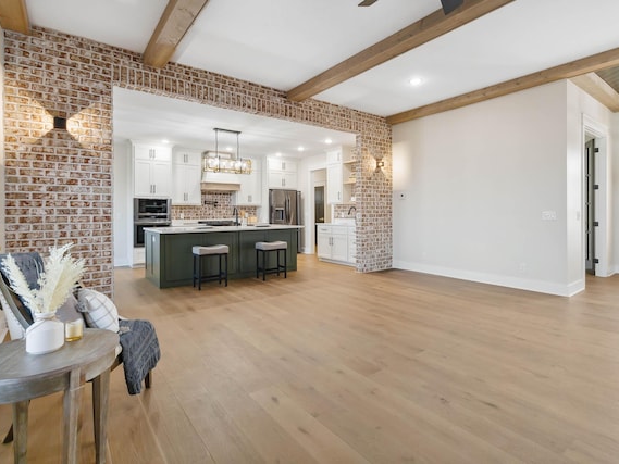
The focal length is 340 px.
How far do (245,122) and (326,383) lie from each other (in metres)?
5.05

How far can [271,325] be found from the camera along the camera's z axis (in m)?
3.59

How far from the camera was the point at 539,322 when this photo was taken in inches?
142

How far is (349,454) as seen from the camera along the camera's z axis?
1.65 meters

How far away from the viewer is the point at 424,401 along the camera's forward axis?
2119mm

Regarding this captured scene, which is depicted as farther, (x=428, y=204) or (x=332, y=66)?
(x=428, y=204)

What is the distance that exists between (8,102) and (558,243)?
6728 millimetres

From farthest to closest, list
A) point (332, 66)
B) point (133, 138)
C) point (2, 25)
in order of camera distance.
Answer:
point (133, 138) → point (332, 66) → point (2, 25)

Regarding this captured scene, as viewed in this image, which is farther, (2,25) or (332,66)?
(332,66)

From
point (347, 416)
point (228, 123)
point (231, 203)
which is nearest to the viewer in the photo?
point (347, 416)

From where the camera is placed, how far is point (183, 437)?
1.81 meters

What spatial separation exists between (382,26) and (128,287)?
5114 mm

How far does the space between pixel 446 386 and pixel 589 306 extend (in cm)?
311

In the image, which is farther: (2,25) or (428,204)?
(428,204)

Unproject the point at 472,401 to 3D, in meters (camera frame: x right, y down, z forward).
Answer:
(1.01, 1.05, 2.11)

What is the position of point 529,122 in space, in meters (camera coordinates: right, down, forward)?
(3.24, -1.62, 4.98)

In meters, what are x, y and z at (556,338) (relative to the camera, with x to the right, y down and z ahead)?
(2.29, 0.99, 3.13)

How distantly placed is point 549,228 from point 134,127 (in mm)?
7229

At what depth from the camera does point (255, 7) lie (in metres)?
3.19

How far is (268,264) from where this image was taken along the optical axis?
6512 mm

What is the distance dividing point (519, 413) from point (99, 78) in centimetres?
492

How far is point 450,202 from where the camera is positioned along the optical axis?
607 cm

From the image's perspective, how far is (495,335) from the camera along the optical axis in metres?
3.24
